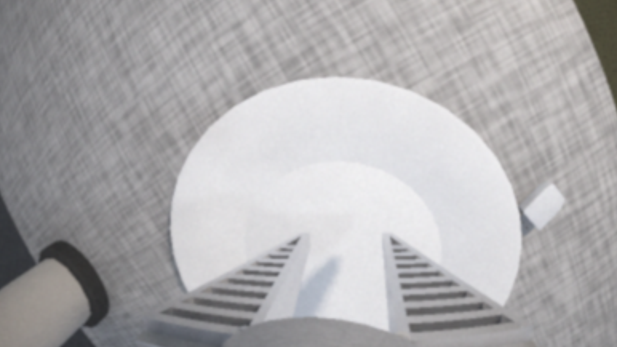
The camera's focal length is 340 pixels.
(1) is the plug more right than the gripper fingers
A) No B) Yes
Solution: B
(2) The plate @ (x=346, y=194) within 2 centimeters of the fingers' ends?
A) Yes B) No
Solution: B
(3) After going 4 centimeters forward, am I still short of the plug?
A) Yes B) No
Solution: B
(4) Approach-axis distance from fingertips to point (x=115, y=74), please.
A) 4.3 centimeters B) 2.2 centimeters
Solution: A
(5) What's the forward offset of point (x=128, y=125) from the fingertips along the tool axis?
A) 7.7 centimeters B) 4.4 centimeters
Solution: B
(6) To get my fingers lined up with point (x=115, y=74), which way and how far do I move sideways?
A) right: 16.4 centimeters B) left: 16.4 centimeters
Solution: B
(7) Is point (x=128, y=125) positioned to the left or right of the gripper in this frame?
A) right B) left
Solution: B
